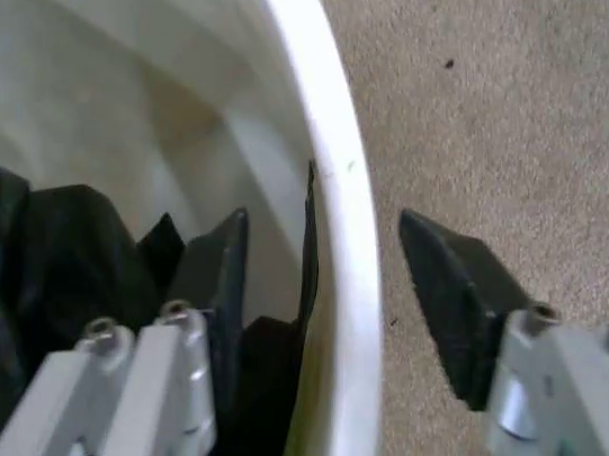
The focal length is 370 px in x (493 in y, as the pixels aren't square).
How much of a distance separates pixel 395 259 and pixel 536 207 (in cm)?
12.2

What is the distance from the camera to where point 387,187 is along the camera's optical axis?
342mm

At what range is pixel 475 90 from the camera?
1.092ft

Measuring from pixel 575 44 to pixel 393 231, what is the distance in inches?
7.53

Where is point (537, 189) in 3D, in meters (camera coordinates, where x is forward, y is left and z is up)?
(0.324, -0.200, 0.025)

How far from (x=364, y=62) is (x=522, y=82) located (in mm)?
137

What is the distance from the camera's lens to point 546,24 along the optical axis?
1.065ft

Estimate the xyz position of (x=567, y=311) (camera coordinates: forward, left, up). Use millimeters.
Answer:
(320, -223, -53)

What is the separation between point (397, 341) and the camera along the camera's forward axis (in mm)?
339

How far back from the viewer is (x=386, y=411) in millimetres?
340

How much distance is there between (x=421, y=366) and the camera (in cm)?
33.6

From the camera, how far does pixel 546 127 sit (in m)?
0.324

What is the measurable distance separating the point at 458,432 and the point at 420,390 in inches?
1.68

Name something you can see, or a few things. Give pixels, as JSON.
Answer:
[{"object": "garbage bag", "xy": [72, 261]}, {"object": "trash bin", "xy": [341, 252]}]

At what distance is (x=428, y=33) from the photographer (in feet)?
1.111
